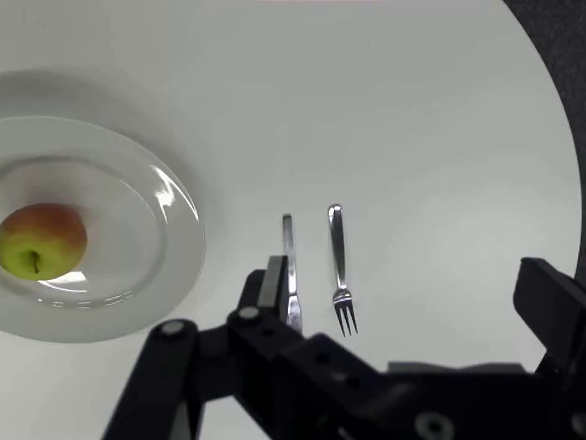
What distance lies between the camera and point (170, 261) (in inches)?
18.01

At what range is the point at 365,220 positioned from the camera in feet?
1.62

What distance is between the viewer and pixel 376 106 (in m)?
0.43

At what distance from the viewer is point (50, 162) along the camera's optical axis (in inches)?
15.51

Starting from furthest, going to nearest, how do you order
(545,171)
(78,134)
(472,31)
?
1. (545,171)
2. (472,31)
3. (78,134)

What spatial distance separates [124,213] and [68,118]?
10.1cm

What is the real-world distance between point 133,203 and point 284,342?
14.32 inches

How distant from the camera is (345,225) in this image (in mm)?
493

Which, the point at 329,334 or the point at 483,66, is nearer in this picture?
the point at 483,66

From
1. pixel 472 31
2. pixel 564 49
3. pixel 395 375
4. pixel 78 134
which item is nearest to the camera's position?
pixel 395 375

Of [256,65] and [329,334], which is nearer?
[256,65]

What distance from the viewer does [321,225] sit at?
48.7cm

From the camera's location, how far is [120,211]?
0.43 meters

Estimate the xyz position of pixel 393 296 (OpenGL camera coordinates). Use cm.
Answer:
(13.8, -10.4, -56.4)

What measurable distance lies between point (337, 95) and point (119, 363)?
0.42 meters

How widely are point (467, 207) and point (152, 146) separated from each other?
372 millimetres

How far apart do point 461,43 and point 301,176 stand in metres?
0.21

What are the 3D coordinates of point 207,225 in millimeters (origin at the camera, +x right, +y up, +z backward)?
(-92, -6, -461)

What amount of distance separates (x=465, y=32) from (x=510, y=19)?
0.05 meters

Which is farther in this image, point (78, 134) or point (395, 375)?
point (78, 134)

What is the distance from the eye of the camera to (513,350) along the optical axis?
675mm

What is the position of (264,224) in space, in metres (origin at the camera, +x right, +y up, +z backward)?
(-0.031, -0.005, -0.473)

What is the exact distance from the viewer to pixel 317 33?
0.38 meters
